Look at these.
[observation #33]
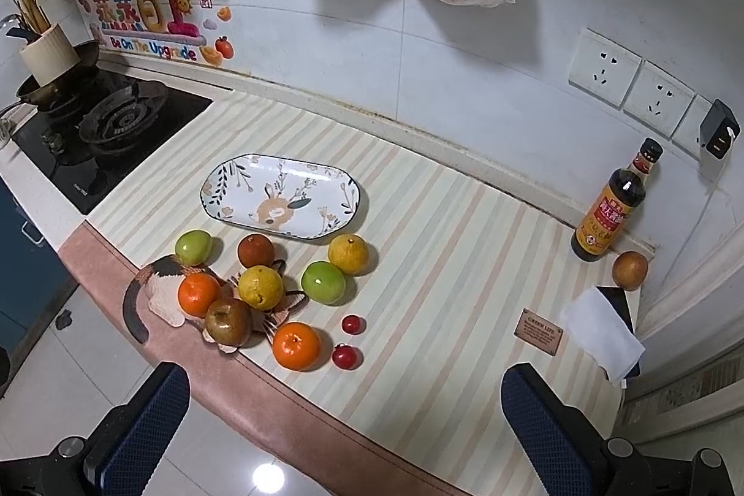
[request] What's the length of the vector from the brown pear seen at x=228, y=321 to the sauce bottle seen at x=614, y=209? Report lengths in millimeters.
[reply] 570 mm
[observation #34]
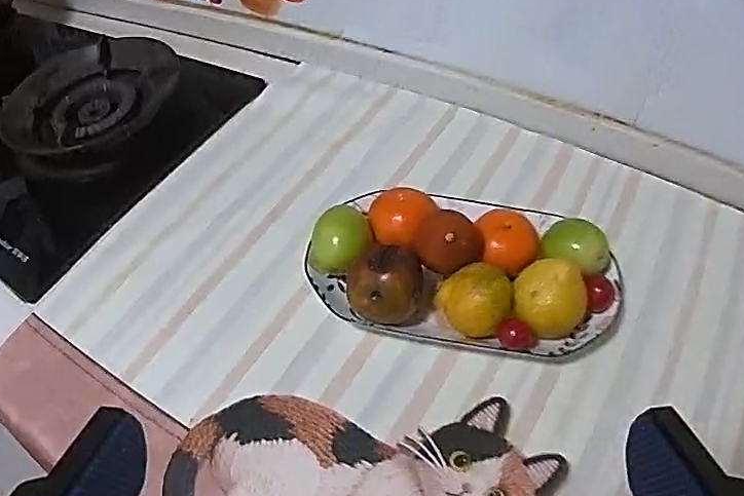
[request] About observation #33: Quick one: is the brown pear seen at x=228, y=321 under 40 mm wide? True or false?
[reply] False
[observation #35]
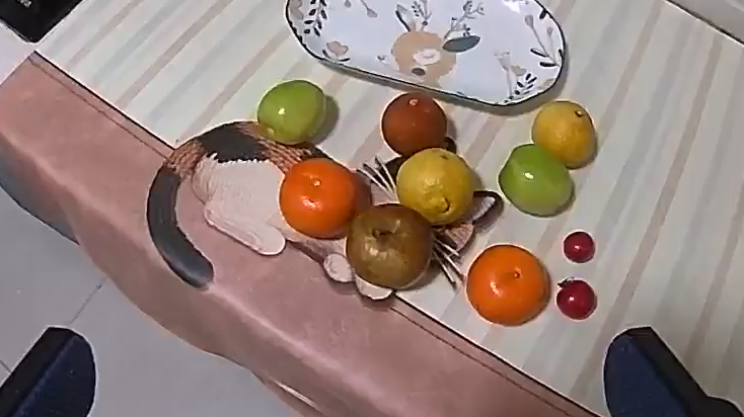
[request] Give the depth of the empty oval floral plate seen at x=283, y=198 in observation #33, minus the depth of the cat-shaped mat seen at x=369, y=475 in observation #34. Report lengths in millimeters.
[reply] 190 mm
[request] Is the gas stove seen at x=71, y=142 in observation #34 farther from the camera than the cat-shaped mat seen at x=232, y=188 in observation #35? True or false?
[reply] True
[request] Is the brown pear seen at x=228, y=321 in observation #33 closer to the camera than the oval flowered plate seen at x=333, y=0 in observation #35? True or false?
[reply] True
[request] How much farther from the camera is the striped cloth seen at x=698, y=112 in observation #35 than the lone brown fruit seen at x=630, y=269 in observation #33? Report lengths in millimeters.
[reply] 89 mm
